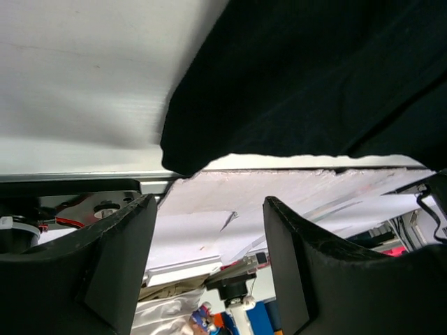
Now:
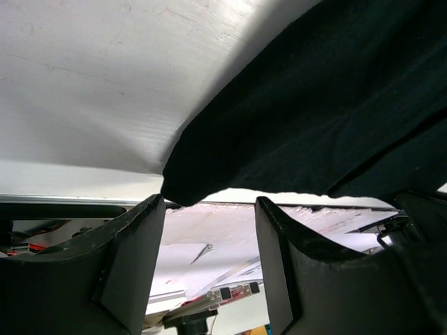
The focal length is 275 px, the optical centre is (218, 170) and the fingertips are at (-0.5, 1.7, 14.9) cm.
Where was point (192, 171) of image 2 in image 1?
[188, 139]
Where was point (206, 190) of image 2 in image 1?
[203, 159]
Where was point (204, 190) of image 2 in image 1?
[201, 158]
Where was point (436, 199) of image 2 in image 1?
out of view
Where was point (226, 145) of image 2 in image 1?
[218, 110]
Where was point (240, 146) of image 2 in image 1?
[232, 110]
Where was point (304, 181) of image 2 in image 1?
[316, 142]
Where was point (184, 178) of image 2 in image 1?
[181, 147]
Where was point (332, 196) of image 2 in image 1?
[353, 156]
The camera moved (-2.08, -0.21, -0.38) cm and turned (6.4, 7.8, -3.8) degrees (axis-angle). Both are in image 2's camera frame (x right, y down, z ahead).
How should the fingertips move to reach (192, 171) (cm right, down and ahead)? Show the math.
In image 1: (188, 139)
Lens distortion: small
Corrected for the turn = (188, 139) rotated by (-6.4, -7.8, 3.8) degrees = (151, 166)
Parallax in x = 151 - 192 = -41 px
Pixels from centre = 151 - 218 = -67 px
Depth = (focal length · move right - pixels from centre · move ahead) / parallax = (275 · (-2.08) - (-67) · (-0.38)) / (-41) = (-572 - 25.46) / (-41) = -597.46 / (-41) = 14.6 cm
Right of the camera = (x - centre x) · depth / focal length = (192 - 218) · 14.6 / 275 = -1.4 cm
Down from the camera = (y - centre y) · depth / focal length = (171 - 170) · 14.6 / 275 = 0.1 cm
From the fingertips = (right, down, depth) - fingertips = (-1.4, 0.1, 14.6) - (-0.5, 1.7, 14.9) = (-0.9, -1.6, -0.3) cm
Between the fingers? maybe
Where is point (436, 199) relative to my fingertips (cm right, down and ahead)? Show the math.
In image 1: out of view, so can't triangulate
Depth by eye ≈ 26.4 cm
Right of the camera ≈ 21.2 cm
Down from the camera ≈ 2.8 cm
From the fingertips = (right, down, depth) - fingertips = (21.2, 2.8, 26.4) - (-0.5, 1.7, 14.9) = (21.7, 1.1, 11.5) cm
Between the fingers? no
